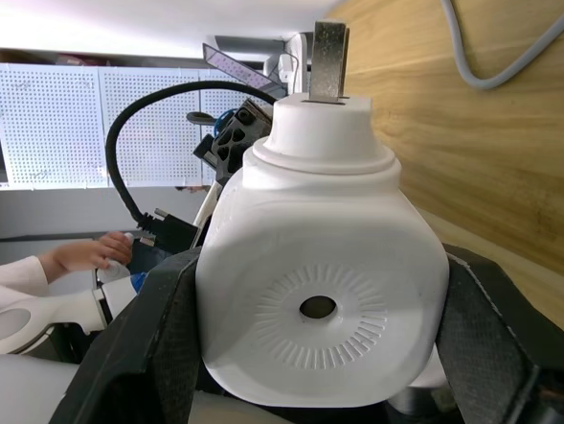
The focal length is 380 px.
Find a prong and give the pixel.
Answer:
(328,61)

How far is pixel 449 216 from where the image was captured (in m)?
0.33

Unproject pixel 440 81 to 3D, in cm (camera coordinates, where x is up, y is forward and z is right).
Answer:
(11.8, 33.5, 14.4)

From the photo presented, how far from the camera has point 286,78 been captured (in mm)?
943

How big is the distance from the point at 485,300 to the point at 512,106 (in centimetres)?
24.4

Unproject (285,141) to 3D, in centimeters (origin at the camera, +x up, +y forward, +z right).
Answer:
(1.5, 8.1, 0.1)

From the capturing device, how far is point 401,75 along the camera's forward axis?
40.2 cm

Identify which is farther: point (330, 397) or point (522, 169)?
point (522, 169)

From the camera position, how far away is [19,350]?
294 millimetres

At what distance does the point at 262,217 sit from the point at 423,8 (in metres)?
0.37

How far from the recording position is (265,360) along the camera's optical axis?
91 mm

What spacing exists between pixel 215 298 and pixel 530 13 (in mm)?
284

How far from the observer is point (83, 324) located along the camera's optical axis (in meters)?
0.33

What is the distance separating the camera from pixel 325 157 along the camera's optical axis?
3.11 inches

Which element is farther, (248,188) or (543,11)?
(543,11)

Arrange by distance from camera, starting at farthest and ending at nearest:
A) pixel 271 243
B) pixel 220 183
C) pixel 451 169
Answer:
pixel 451 169 → pixel 220 183 → pixel 271 243

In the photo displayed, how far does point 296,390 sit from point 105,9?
814 mm

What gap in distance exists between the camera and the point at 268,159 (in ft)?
0.27
